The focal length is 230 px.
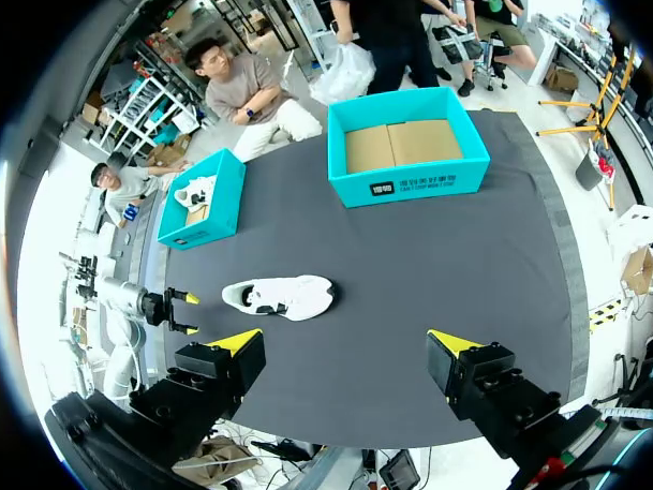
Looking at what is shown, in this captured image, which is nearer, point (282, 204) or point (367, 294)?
point (367, 294)

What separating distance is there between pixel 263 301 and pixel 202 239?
418 mm

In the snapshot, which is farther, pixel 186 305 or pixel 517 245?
pixel 186 305

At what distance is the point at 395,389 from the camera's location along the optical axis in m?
0.43

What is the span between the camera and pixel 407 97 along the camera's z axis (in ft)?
1.74

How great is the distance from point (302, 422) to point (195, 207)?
900mm

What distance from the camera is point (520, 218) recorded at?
1.392 ft

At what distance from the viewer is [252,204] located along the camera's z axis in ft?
2.47

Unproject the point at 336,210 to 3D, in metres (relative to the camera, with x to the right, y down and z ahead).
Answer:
(0.026, -0.095, 0.621)

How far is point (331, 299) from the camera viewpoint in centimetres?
50.6

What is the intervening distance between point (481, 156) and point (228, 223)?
0.77 metres

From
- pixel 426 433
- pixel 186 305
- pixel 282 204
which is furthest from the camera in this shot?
pixel 186 305

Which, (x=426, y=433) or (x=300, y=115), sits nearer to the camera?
(x=426, y=433)

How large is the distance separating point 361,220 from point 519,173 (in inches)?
19.86

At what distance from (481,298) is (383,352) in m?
0.27

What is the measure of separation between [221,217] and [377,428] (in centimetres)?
76.3

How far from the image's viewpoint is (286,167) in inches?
29.38

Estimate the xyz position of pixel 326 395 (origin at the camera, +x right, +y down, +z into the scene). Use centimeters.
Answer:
(-0.8, 37.9, 48.0)

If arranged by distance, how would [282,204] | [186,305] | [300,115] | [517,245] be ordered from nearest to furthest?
[517,245] < [282,204] < [186,305] < [300,115]

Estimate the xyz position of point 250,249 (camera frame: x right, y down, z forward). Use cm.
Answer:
(-24.5, 1.3, 69.6)

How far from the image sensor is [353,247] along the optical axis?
57.2 centimetres

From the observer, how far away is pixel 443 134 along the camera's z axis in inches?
22.41

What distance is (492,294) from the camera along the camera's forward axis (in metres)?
0.41
